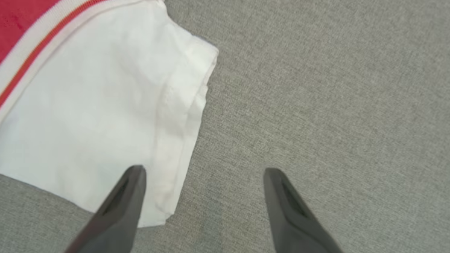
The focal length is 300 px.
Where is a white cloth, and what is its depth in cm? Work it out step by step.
Position in the image: (103, 117)
Edge pixels: (69, 199), (139, 2)
Size in pixels = √((139 - 69)² + (199 - 2)²) = 209 px
True size ≈ 11.6 cm
Distance from the camera = focal length × true size / size in pixels = 300 × 11.6 / 209 = 16.7 cm
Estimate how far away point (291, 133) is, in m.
0.18
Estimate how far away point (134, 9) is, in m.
0.16
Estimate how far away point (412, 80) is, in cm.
19.7
